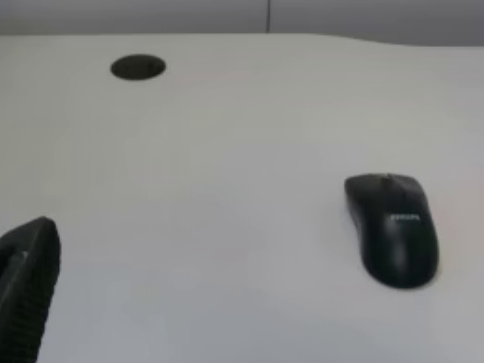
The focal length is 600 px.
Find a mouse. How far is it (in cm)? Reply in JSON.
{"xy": [388, 200], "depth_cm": 43.4}
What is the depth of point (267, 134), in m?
0.555
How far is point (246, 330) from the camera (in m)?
0.388
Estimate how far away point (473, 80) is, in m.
0.634
